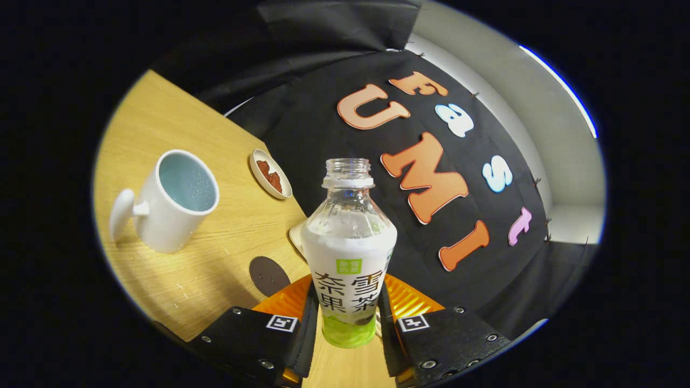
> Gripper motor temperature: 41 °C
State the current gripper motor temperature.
The gripper motor temperature is 41 °C.
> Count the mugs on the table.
There is one mug on the table.
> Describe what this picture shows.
A gripper holds a clear plastic bottle with a white and green label over a wooden table with a mug and a small dish, in front of a black backdrop with colourful letters.
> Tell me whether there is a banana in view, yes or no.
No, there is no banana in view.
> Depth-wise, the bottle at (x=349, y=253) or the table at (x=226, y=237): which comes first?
the bottle
